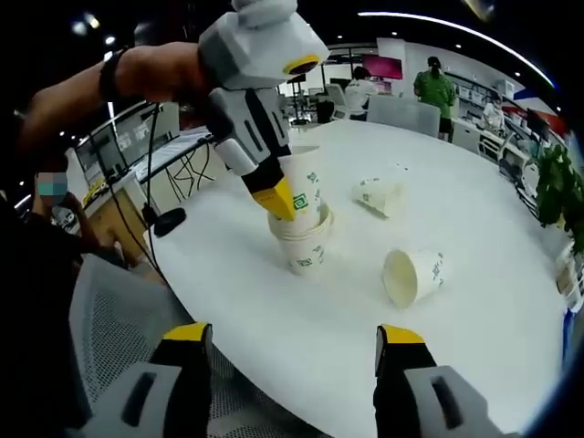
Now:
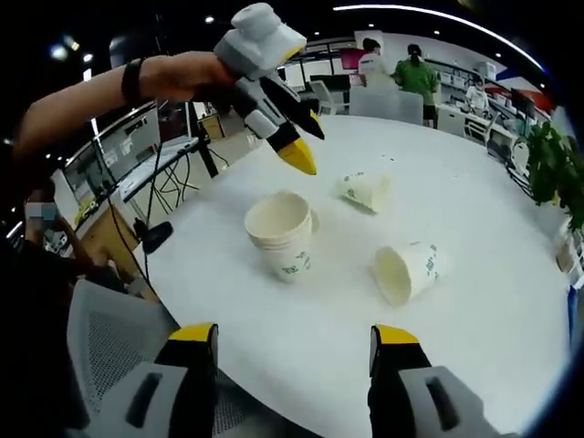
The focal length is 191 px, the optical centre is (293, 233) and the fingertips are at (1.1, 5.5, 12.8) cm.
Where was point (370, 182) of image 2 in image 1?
[385, 188]
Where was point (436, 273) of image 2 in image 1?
[441, 279]
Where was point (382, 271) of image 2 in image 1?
[391, 273]
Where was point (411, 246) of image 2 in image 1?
[420, 252]
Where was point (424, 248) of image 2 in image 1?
[432, 255]
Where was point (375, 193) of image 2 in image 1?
[388, 200]
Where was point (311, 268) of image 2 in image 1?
[323, 264]
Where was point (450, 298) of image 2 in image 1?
[452, 305]
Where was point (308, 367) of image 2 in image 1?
[314, 361]
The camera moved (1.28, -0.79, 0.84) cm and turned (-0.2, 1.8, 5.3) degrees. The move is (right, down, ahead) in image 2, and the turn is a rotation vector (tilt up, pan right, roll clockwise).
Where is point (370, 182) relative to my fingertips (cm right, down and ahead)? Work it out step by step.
Same point in image 1: (385, 188)
Lens distortion: small
Without the rotation = (385, 188) rotated by (0.2, -1.8, -5.3) degrees = (373, 180)
Parallax in x = 373 - 370 = 3 px, too small to triangulate
Depth by eye ≈ 29.7 cm
Right of the camera ≈ 13.1 cm
Down from the camera ≈ -8.7 cm
From the fingertips = (right, down, depth) - fingertips = (13.1, -8.7, 29.7) - (1.1, 5.5, 12.8) = (12.0, -14.2, 16.9) cm
Would closing now pinch that exact spot? no
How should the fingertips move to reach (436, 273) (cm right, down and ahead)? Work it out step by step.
Same point in image 1: (441, 279)
Lens distortion: too large to triangulate
Depth by eye ≈ 17.8 cm
Right of the camera ≈ 17.1 cm
Down from the camera ≈ 4.8 cm
From the fingertips = (right, down, depth) - fingertips = (17.1, 4.8, 17.8) - (1.1, 5.5, 12.8) = (16.0, -0.7, 5.0) cm
Would closing now pinch that exact spot? no
